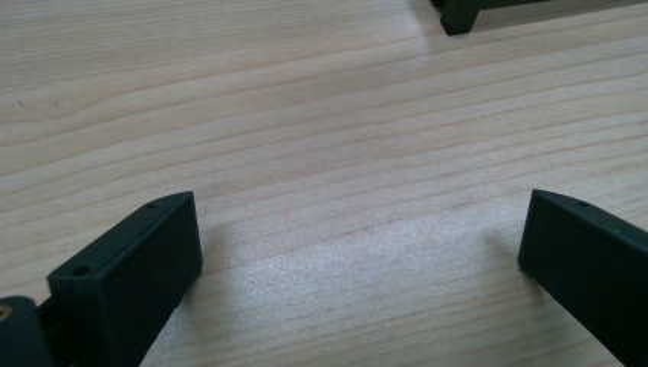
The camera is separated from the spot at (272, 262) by 77 mm.
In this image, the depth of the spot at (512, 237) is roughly 80 mm.
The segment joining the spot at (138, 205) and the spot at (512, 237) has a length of 93 mm.
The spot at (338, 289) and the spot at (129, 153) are 67 mm apart.
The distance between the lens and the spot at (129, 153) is 90 mm.
